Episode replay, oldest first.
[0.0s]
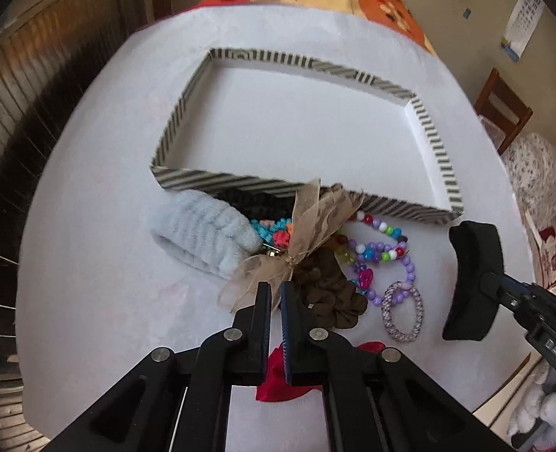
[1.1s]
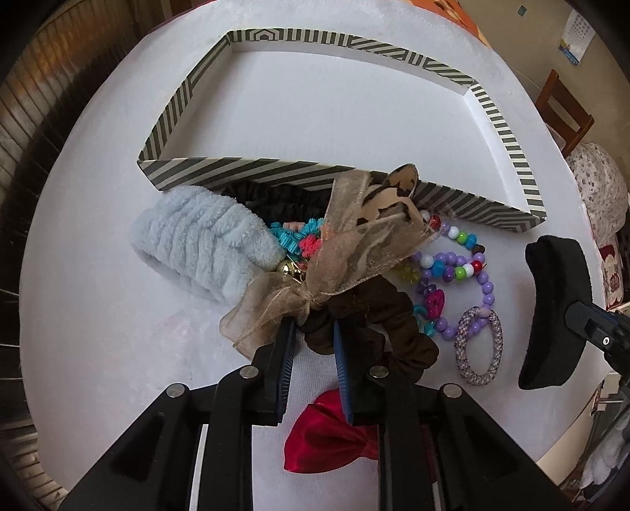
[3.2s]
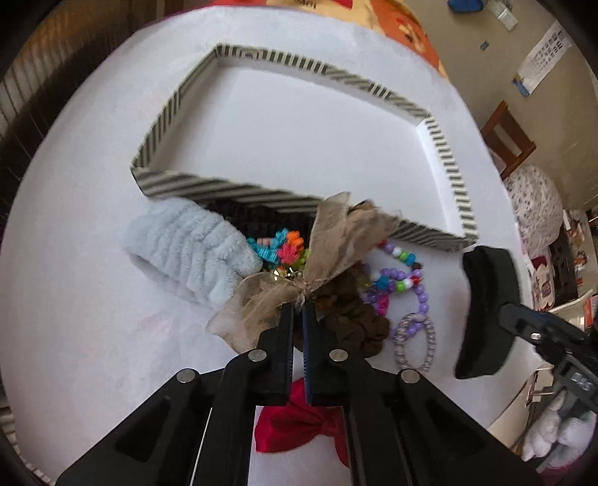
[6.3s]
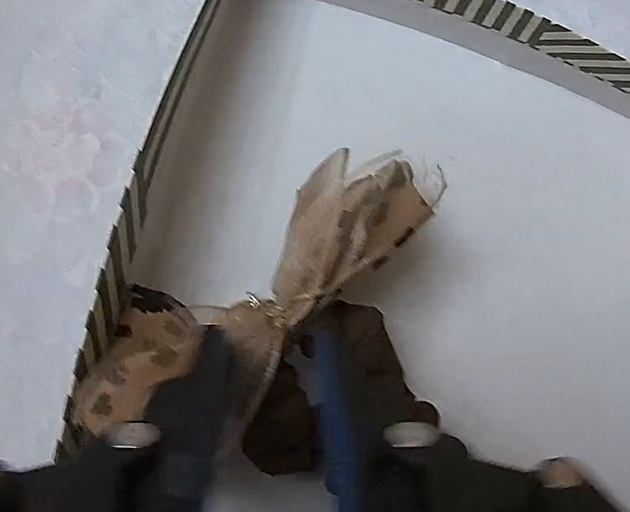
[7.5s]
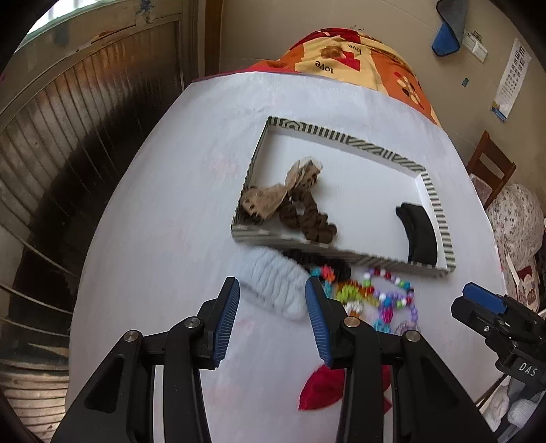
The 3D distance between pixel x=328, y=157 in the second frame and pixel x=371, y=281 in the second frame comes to 10.4 cm.
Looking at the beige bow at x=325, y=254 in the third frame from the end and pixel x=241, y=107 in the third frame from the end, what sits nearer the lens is the beige bow at x=325, y=254 in the third frame from the end.
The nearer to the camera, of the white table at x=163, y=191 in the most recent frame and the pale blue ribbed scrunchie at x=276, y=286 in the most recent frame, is the pale blue ribbed scrunchie.
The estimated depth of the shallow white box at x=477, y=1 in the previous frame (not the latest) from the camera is 19.6 cm.
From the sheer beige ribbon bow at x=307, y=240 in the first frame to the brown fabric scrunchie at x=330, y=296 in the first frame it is 4.7 cm.
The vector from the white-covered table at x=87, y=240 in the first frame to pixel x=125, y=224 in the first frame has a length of 4.8 cm.
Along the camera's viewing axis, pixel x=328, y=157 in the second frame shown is 16.8 cm out.
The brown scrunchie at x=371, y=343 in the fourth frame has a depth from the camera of 14.9 cm.
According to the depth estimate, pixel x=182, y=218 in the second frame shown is 10.4 cm from the camera.
